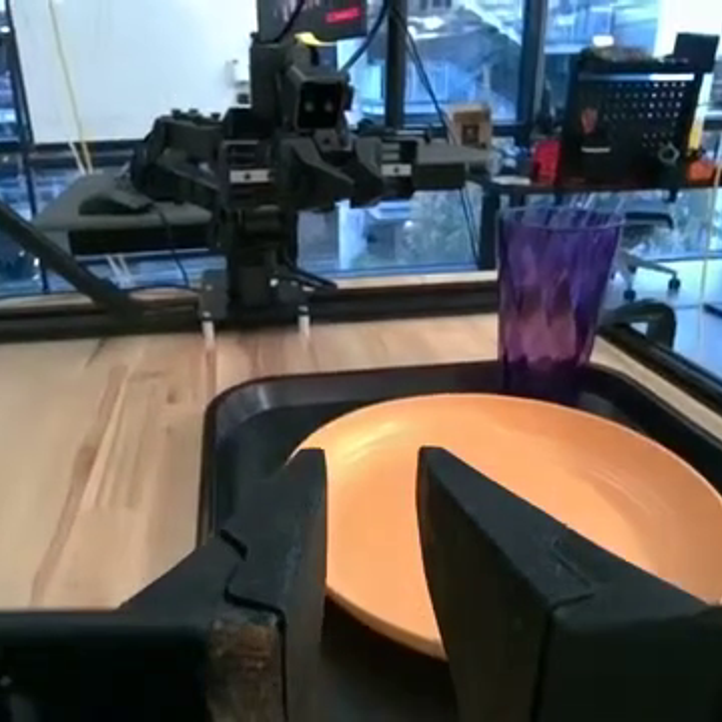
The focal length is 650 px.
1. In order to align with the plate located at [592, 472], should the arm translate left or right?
Right.
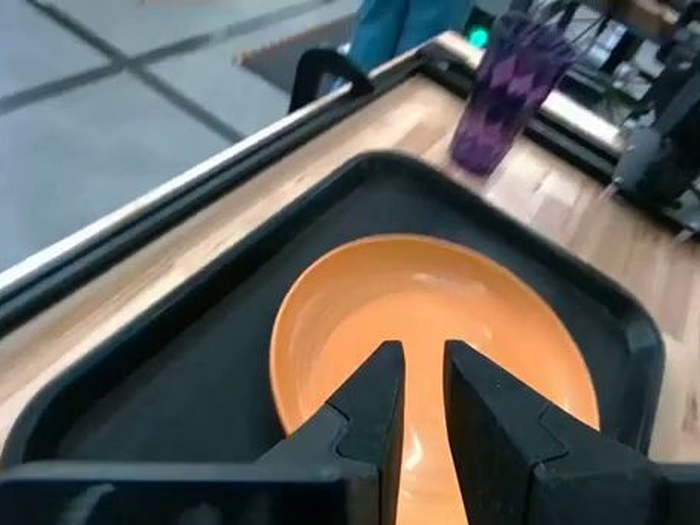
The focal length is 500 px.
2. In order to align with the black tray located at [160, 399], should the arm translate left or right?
Left.
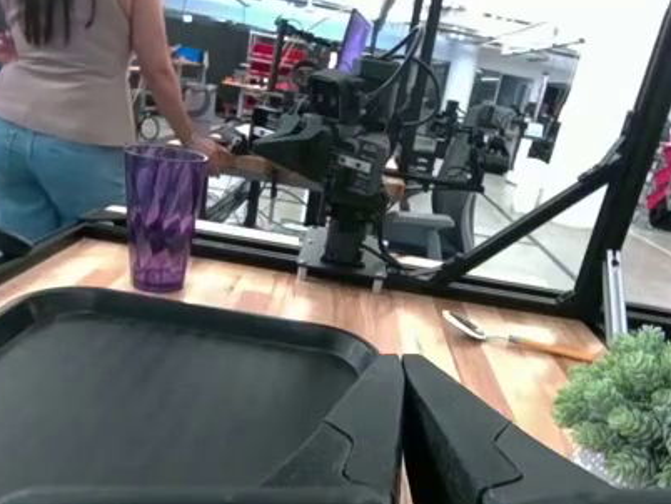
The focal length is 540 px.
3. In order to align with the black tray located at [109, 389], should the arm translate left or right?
Left.
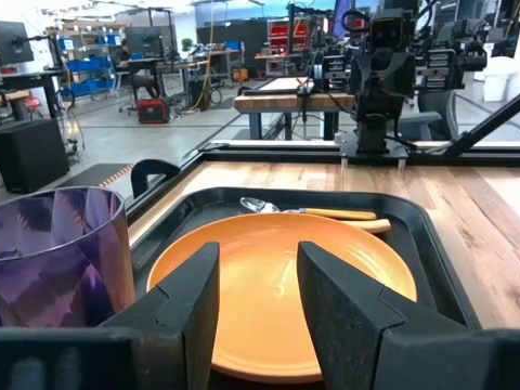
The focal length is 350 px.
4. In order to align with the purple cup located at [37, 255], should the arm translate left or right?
Left.
